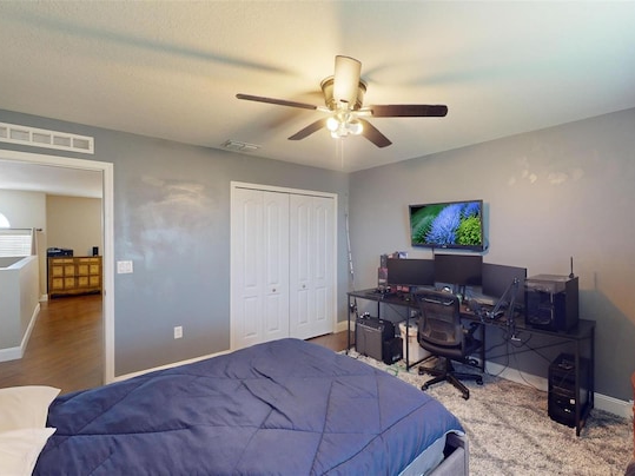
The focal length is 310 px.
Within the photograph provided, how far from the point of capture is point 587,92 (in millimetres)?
2164

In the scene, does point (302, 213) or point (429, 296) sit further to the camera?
point (302, 213)

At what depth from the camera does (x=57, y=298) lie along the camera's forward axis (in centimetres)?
716

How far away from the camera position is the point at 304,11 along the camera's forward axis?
56.2 inches

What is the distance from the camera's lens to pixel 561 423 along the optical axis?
91.4 inches

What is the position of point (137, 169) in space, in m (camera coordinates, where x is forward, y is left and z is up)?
(3.11, 1.78, 0.68)

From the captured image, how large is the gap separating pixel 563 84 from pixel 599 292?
68.0 inches

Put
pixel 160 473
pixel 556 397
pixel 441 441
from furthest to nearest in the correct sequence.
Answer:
1. pixel 556 397
2. pixel 441 441
3. pixel 160 473

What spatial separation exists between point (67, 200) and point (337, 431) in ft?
29.9

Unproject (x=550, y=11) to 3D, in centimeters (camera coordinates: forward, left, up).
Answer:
(139, -106, 103)

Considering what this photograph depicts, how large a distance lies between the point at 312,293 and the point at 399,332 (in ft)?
4.25

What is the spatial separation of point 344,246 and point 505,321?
2.55 metres

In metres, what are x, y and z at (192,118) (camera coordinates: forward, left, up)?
(2.69, 1.07, 1.02)

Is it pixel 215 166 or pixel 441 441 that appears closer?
pixel 441 441

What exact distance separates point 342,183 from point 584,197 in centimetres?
293

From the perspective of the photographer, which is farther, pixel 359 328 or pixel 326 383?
pixel 359 328

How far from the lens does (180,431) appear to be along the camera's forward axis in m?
1.26

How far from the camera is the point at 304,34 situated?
159 centimetres

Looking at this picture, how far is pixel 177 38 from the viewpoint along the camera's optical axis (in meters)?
1.64

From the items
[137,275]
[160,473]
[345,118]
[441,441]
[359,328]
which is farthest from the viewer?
[359,328]

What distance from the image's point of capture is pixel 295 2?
1.38 metres

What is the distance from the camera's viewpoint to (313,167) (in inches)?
176

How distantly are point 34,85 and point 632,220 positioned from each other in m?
4.48
